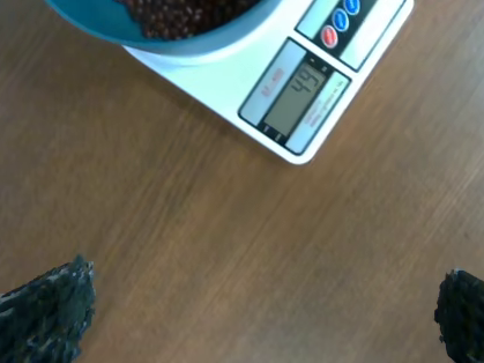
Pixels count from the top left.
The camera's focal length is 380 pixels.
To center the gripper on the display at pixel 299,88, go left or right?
Going by the photo, right.
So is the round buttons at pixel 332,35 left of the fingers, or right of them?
Easy: right.
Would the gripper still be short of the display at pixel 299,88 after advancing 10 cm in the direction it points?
Yes
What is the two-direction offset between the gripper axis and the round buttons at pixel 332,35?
Go 0.043 m right and 0.031 m up.
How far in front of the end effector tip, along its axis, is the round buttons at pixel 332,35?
0.210 m.
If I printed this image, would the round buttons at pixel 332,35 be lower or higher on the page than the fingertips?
The round buttons at pixel 332,35 is higher in the image.
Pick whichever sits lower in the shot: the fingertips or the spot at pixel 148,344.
The spot at pixel 148,344 is lower in the shot.
